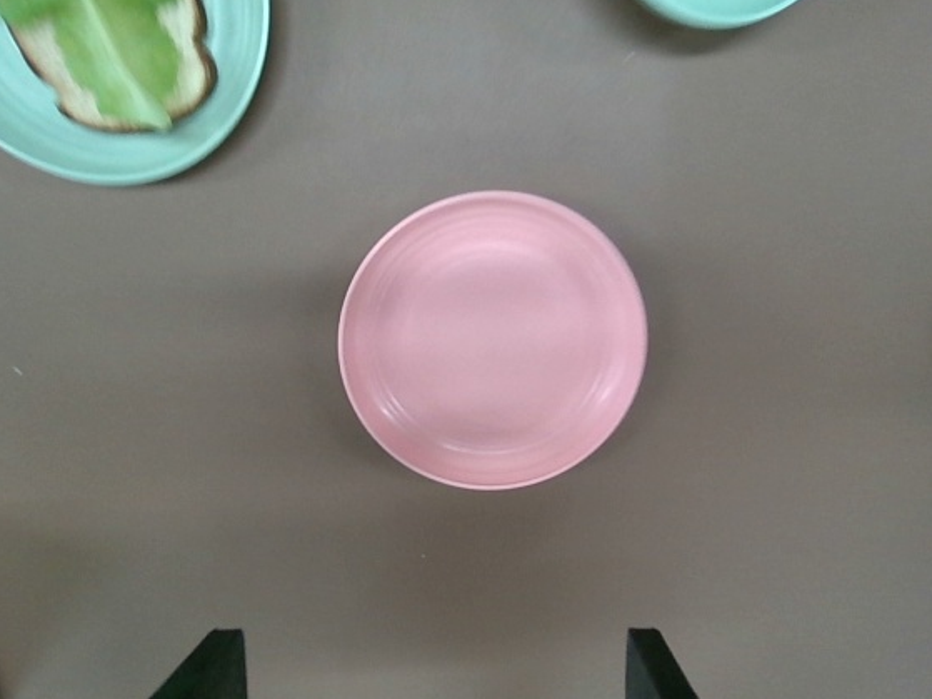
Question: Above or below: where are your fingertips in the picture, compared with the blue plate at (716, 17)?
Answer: The fingertips appear below the blue plate at (716, 17) in the picture.

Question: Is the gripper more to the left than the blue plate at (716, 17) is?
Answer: Yes

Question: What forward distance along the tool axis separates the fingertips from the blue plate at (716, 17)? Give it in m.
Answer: 0.198 m ahead.

